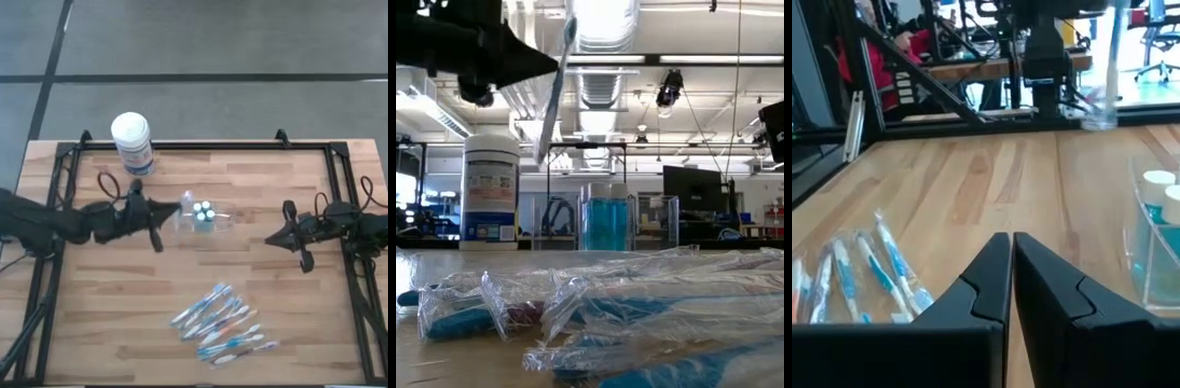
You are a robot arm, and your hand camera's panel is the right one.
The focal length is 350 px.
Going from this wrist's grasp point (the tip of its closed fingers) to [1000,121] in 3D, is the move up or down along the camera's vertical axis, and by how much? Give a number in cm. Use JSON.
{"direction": "up", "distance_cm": 16.1}

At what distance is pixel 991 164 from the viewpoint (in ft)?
1.87

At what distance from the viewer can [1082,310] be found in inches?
2.42

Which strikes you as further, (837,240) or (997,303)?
(837,240)

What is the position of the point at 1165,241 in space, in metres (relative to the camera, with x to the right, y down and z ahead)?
(0.126, 0.034, 0.247)

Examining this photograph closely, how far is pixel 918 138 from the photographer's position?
28.73 inches

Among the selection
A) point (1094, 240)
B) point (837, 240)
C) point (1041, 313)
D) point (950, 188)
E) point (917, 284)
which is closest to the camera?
point (1041, 313)

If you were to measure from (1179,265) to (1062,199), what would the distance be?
0.21 metres

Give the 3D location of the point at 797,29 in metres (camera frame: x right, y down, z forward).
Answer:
(-1.688, -1.476, 3.103)

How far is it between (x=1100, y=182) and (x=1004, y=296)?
0.43 meters

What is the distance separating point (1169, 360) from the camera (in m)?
0.04

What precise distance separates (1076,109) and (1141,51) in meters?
3.58

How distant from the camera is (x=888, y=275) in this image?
337 mm

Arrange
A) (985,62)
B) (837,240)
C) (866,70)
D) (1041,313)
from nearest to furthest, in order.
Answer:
(1041,313)
(837,240)
(866,70)
(985,62)

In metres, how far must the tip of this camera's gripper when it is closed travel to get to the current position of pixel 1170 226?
0.18

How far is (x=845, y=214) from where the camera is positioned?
467 millimetres

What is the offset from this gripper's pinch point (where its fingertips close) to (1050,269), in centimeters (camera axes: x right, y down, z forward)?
(0.5, -0.1, -3.0)

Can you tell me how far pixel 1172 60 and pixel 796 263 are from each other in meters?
4.24

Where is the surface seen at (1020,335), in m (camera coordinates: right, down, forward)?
(0.026, 0.107, 0.267)

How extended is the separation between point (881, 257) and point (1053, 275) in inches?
12.41

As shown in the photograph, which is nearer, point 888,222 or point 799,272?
point 799,272

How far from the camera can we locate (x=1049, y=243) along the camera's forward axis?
0.36 metres

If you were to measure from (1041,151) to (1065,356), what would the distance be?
54.7 cm

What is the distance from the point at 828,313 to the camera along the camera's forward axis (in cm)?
29.9

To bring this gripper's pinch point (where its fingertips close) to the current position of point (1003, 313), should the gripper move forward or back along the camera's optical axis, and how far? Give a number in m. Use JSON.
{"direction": "back", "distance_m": 0.048}

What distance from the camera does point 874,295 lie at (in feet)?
1.04
